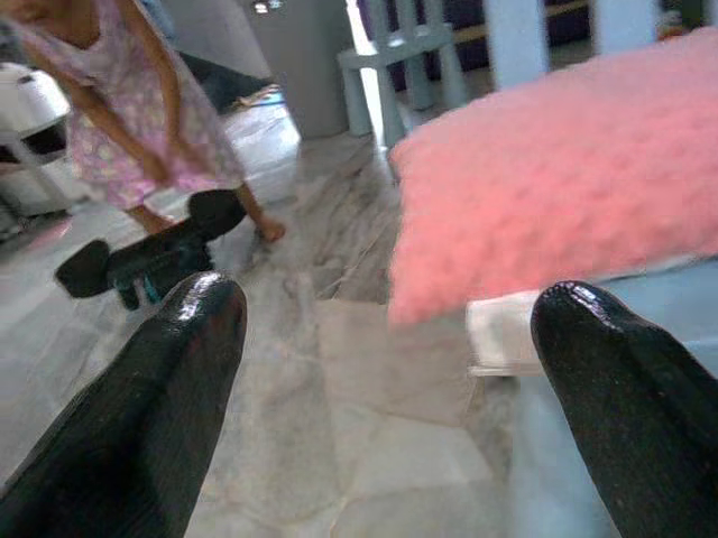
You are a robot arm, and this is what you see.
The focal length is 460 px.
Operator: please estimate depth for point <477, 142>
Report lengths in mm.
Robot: Depth: 359 millimetres.
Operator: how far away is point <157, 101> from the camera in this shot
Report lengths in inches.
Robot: Looks like 42.2 inches.
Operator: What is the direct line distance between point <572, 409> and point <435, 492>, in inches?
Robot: Looks like 21.1 inches.
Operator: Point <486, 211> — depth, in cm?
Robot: I'd say 29.4 centimetres.
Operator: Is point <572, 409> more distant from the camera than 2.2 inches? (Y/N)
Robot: Y.
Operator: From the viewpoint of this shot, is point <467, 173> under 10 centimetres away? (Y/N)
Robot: N.
